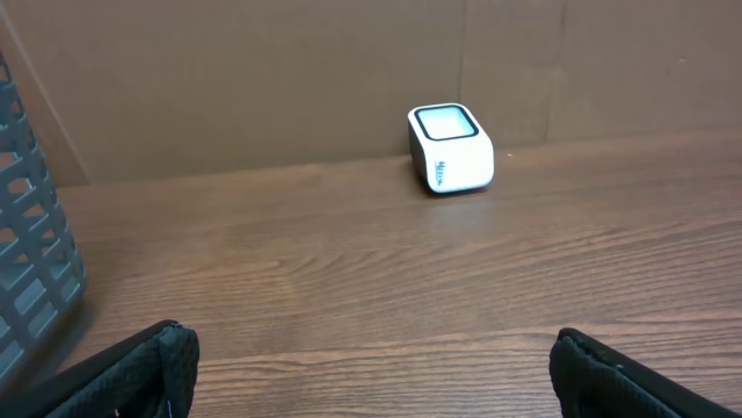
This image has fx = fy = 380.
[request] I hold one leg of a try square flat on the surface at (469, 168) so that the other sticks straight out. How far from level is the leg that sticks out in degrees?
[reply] 14°
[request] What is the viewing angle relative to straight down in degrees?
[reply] 59°
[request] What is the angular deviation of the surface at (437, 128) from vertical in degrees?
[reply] 75°
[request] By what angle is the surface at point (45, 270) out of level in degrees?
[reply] 82°
